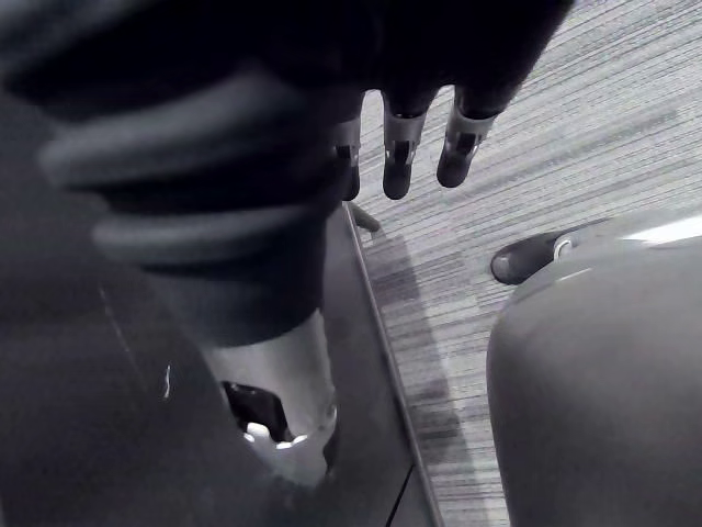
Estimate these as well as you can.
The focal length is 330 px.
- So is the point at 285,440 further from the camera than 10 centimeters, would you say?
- Nope
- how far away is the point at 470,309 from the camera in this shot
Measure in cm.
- Around 57.3 centimeters.
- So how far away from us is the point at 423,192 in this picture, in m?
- Approximately 0.612 meters.
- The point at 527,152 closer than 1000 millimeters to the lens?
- Yep
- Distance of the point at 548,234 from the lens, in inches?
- It's 20.3 inches away.
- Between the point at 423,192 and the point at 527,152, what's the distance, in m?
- Straight line: 0.174 meters.
